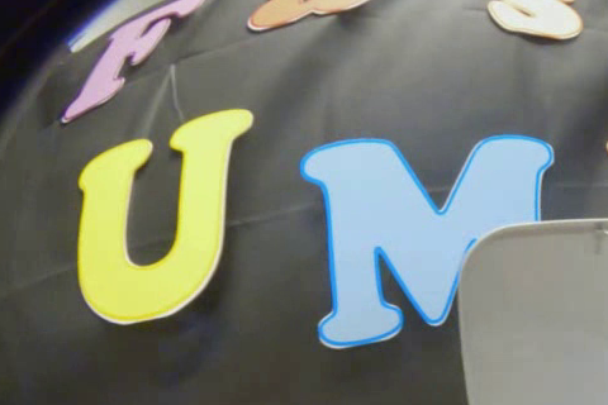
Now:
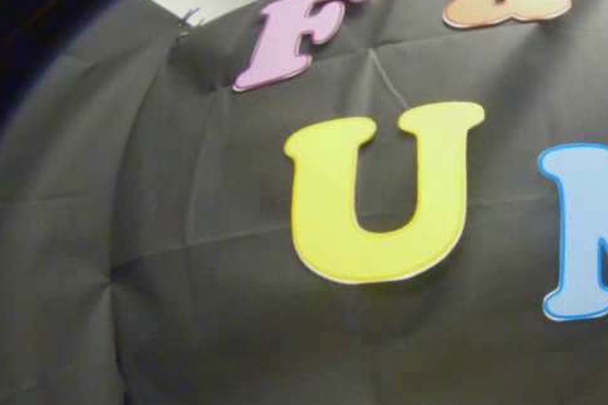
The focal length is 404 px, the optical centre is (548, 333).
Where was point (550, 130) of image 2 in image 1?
[325, 130]
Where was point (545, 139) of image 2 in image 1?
[318, 141]
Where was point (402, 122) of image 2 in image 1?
[173, 139]
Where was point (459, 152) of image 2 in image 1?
[221, 166]
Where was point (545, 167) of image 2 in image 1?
[308, 171]
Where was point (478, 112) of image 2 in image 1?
[246, 118]
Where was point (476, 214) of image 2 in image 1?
[242, 233]
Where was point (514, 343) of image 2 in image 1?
[302, 375]
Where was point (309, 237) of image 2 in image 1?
[91, 275]
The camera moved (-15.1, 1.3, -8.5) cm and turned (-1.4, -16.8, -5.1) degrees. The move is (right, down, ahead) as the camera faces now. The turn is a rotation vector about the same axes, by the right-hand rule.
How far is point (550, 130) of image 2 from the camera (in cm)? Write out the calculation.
In image 1: (325, 130)
Lens distortion: too large to triangulate
Depth ≈ 60.0 cm
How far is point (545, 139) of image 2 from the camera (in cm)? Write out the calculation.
In image 1: (318, 141)
Lens distortion: too large to triangulate
Depth ≈ 60.5 cm
